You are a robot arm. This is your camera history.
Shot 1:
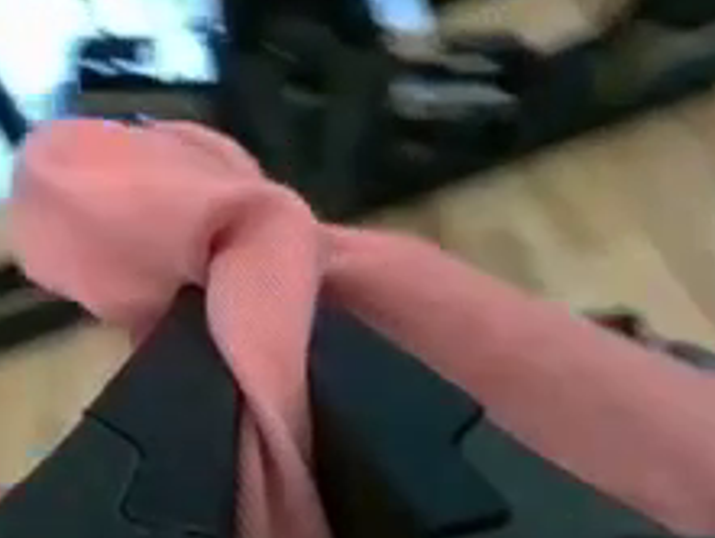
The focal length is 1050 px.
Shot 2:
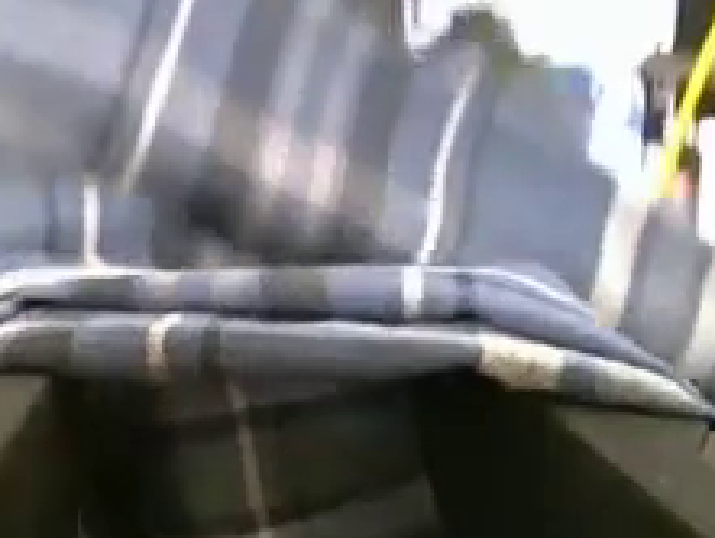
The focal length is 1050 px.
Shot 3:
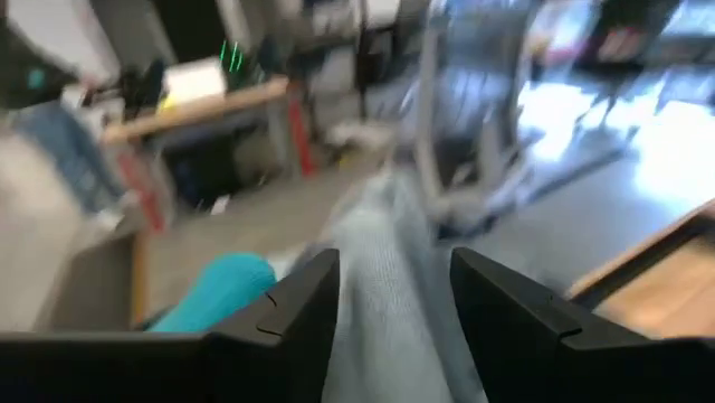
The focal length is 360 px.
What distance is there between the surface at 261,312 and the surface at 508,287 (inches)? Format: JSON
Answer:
{"result_in": 2.0}
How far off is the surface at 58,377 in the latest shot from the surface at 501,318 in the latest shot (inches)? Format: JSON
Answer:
{"result_in": 2.8}
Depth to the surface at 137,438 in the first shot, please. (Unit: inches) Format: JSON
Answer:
{"result_in": 2.8}
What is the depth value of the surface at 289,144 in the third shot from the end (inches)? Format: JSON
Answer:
{"result_in": 15.7}
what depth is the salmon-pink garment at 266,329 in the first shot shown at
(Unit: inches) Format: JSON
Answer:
{"result_in": 3.6}
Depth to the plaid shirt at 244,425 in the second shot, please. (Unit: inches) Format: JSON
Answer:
{"result_in": 3.8}
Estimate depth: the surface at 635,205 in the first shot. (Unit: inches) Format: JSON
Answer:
{"result_in": 23.4}
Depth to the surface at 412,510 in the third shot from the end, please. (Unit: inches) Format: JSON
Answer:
{"result_in": 2.6}
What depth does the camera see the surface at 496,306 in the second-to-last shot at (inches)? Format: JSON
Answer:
{"result_in": 3.3}
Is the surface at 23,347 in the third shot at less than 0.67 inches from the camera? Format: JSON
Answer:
{"result": false}
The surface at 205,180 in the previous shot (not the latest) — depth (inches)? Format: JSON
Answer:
{"result_in": 3.7}
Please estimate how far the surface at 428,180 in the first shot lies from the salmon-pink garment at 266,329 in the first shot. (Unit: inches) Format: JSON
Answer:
{"result_in": 22.2}
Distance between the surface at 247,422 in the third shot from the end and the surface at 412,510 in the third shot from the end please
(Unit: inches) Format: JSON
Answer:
{"result_in": 0.8}
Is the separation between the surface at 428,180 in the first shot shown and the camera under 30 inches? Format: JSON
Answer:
{"result": true}
